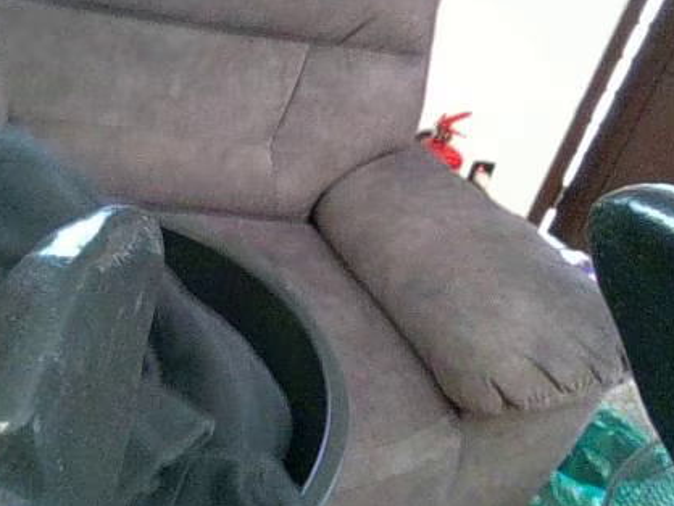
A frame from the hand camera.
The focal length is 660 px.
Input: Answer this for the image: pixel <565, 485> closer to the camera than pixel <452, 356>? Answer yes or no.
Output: No.
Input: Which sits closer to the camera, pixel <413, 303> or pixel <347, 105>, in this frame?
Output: Pixel <413, 303> is closer.
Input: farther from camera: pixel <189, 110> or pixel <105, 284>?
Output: That's pixel <189, 110>.
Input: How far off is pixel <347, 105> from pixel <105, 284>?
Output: Approximately 108.6 cm.
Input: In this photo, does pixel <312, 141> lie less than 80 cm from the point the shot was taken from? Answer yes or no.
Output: No.
